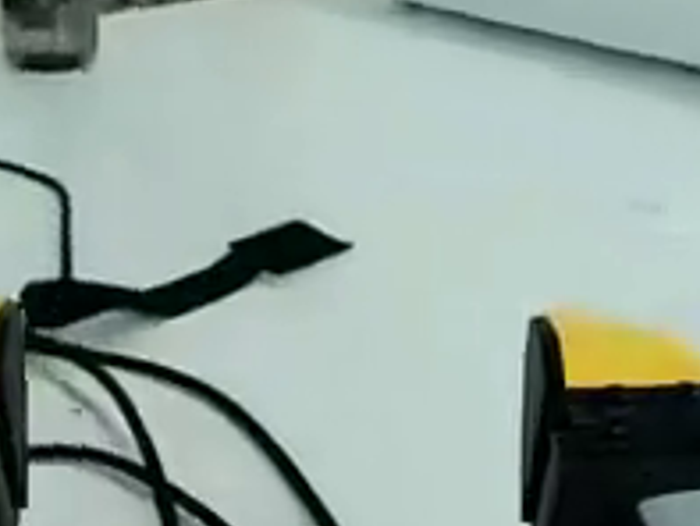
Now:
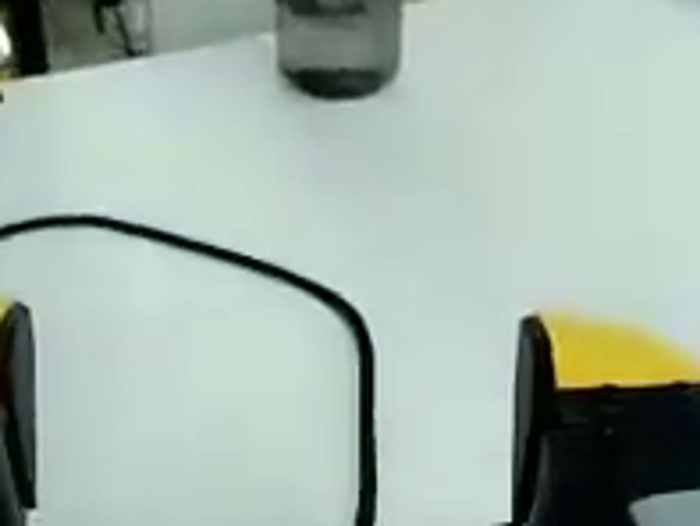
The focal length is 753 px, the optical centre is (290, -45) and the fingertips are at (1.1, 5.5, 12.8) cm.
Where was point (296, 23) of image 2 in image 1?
[17, 22]
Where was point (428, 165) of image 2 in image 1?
[121, 126]
